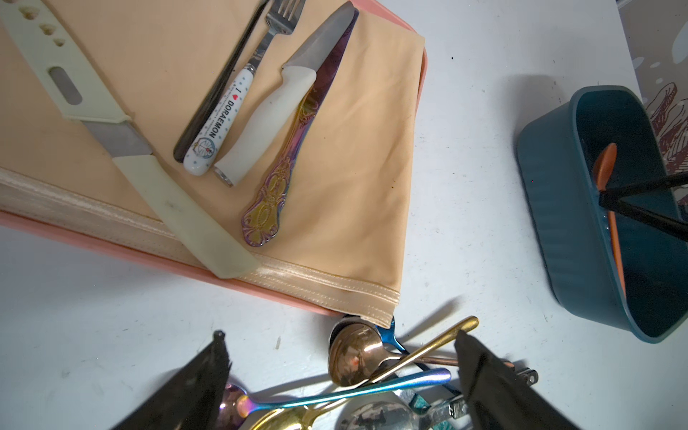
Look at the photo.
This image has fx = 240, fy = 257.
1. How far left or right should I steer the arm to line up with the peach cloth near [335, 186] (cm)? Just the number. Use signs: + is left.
0.6
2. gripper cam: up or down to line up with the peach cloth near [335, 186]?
up
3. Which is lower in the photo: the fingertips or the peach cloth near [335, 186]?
the fingertips
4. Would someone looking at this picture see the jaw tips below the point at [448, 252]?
yes
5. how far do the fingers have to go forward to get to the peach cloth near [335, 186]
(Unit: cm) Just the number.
12.6
